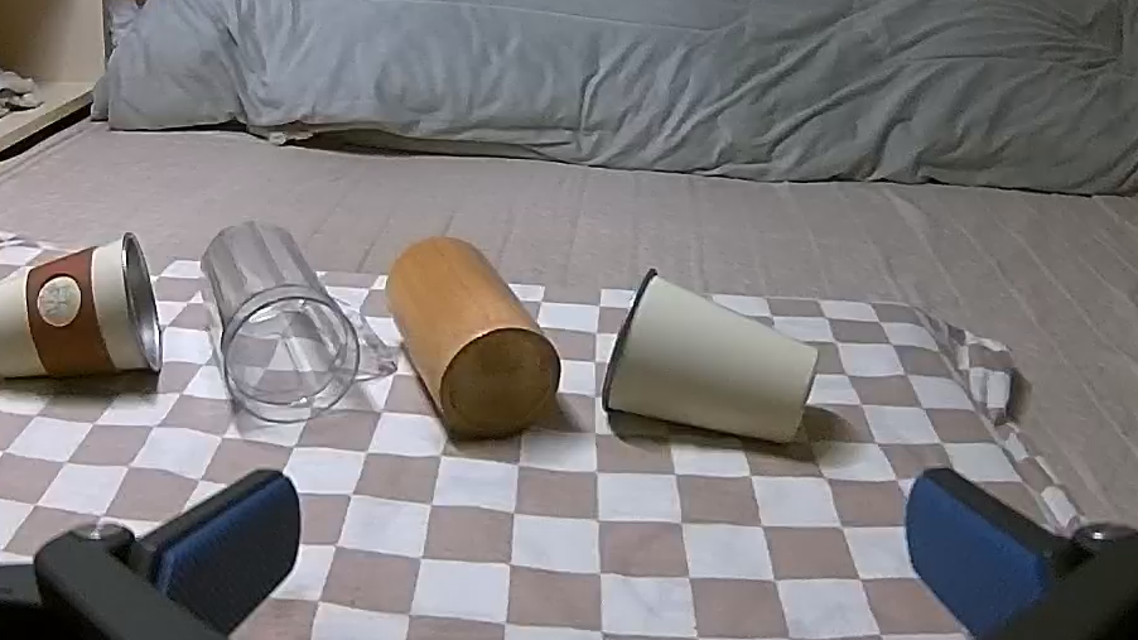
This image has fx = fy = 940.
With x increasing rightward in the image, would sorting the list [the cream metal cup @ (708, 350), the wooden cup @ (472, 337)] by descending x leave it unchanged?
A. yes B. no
A
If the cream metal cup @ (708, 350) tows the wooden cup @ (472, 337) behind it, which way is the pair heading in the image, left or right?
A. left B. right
B
